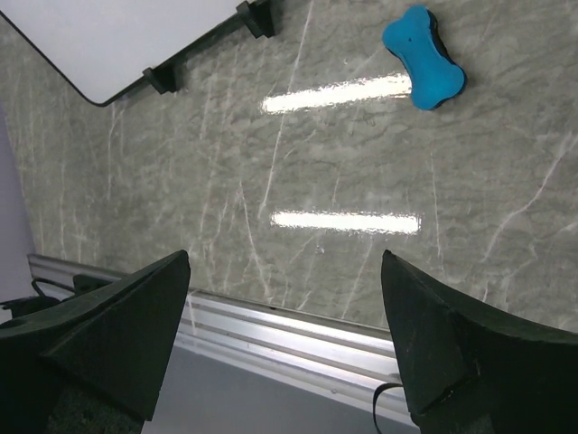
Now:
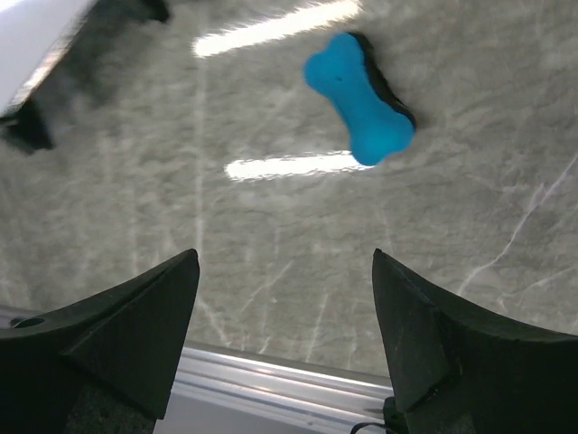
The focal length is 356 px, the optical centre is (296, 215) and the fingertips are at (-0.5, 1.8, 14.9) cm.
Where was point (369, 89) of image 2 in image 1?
[432, 46]
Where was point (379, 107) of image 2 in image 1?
[439, 61]
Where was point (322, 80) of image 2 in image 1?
[396, 41]
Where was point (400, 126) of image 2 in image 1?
[454, 76]
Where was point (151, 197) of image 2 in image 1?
[234, 151]
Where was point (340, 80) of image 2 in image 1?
[410, 41]
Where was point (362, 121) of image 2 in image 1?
[424, 75]
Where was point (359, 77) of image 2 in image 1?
[425, 37]
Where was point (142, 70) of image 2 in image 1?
[255, 45]
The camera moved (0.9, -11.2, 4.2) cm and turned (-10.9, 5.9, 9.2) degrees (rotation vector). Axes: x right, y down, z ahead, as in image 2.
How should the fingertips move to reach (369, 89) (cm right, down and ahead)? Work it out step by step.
In image 1: (432, 46)
Lens distortion: small
Without the rotation = (432, 46) rotated by (10.9, -5.9, -9.2) degrees = (369, -58)
Parallax in y = -58 - 89 = -147 px
Pixels from centre = -58 - 215 = -273 px
Depth = (focal length × move down - pixels from centre × move ahead) / parallax = (356 × (-11.2) - (-273) × 4.2) / (-147) = (-3987.2 - (-1146.6)) / (-147) = -2840.6 / (-147) = 19.3 cm
Right of the camera = (x - centre x) × depth / focal length = (369 - 296) × 19.3 / 356 = 4.0 cm
Down from the camera = (y - centre y) × depth / focal length = (89 - 215) × 19.3 / 356 = -6.8 cm
Offset = (right, down, depth) - fingertips = (4.0, -6.8, 19.3) - (-0.5, 1.8, 14.9) = (4.5, -8.6, 4.4) cm
Between the fingers? no
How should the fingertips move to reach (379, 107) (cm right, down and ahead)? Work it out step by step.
In image 1: (439, 61)
Lens distortion: small
Without the rotation = (439, 61) rotated by (10.9, -5.9, -9.2) degrees = (378, -41)
Parallax in y = -41 - 107 = -148 px
Pixels from centre = -41 - 215 = -256 px
Depth = (focal length × move down - pixels from centre × move ahead) / parallax = (356 × (-11.2) - (-256) × 4.2) / (-148) = (-3987.2 - (-1075.2)) / (-148) = -2912 / (-148) = 19.7 cm
Right of the camera = (x - centre x) × depth / focal length = (379 - 296) × 19.7 / 356 = 4.6 cm
Down from the camera = (y - centre y) × depth / focal length = (107 - 215) × 19.7 / 356 = -6.0 cm
Offset = (right, down, depth) - fingertips = (4.6, -6.0, 19.7) - (-0.5, 1.8, 14.9) = (5.1, -7.8, 4.8) cm
Between the fingers? no
